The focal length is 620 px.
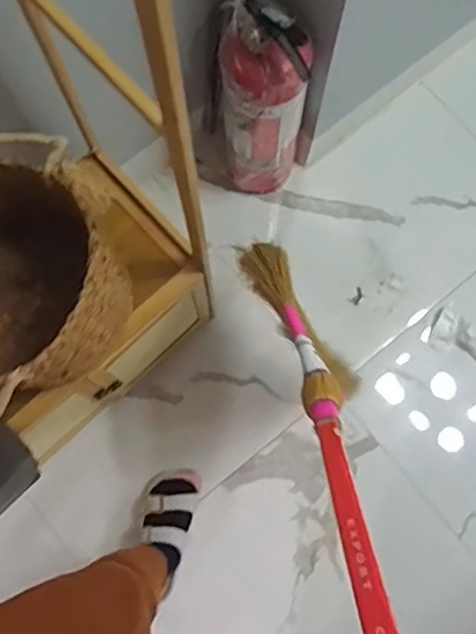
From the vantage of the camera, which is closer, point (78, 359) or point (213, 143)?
point (78, 359)

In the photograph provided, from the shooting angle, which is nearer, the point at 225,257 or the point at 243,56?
the point at 243,56

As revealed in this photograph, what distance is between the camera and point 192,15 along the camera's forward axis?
38.50 inches

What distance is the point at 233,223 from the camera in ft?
4.810

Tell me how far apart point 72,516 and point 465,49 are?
129.9cm

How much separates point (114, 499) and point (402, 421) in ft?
1.917

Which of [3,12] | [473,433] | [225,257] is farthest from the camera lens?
[225,257]

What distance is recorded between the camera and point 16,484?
2.855 ft

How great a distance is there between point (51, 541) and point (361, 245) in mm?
858

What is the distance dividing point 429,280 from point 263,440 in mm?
464

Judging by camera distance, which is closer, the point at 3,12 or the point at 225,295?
the point at 3,12

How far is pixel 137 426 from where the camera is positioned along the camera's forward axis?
1.222m

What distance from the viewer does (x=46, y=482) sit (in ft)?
3.861

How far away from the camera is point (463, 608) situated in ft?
3.730

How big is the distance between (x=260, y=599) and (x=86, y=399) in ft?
1.663

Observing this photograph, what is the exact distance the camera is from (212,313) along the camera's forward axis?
124.4cm

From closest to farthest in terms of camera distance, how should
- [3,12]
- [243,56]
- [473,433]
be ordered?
[3,12] < [243,56] < [473,433]

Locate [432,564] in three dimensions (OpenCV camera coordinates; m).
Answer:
(0.369, 0.471, 1.173)

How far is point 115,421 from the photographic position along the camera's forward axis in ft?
3.985

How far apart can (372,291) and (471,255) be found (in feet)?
0.706

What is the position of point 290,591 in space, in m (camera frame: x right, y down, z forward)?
(0.099, 0.520, 1.160)

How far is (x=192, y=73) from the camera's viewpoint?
1.099m

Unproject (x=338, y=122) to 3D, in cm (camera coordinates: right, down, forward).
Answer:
(20.4, -39.5, 126.6)
